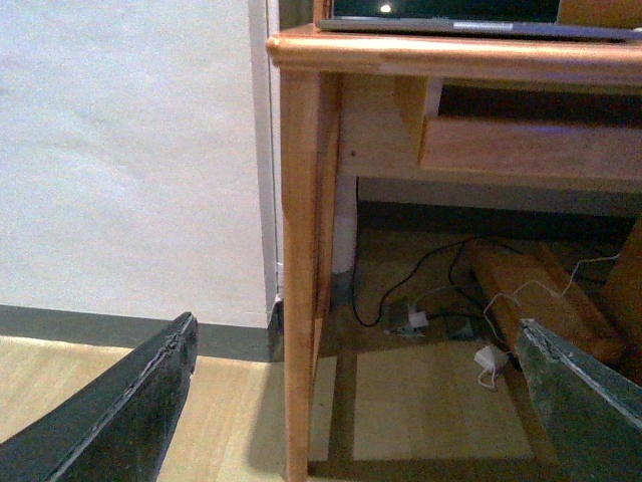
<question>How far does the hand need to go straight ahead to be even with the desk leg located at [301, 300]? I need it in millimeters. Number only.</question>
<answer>315</answer>
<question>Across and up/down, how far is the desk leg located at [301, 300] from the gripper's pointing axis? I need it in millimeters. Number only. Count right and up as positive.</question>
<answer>(-32, -233)</answer>
